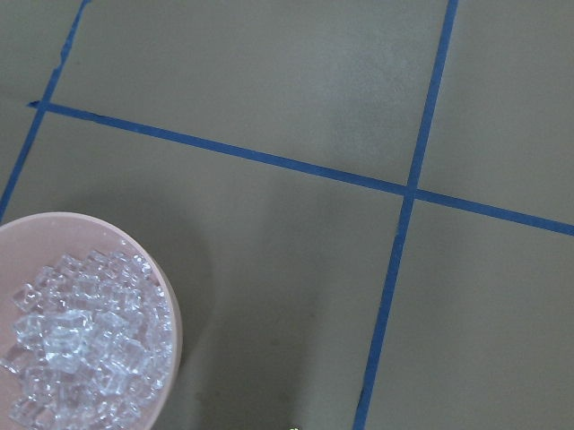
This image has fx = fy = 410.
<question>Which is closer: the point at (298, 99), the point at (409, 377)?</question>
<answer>the point at (409, 377)</answer>
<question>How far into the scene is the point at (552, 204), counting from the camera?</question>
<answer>398 mm</answer>
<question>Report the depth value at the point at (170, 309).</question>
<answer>311 mm</answer>
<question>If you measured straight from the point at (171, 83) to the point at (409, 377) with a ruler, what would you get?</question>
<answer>381 mm</answer>
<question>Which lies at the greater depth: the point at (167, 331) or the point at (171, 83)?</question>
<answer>the point at (171, 83)</answer>
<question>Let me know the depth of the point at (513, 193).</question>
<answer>403 mm</answer>
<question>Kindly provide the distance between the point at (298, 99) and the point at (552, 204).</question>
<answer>270 mm</answer>
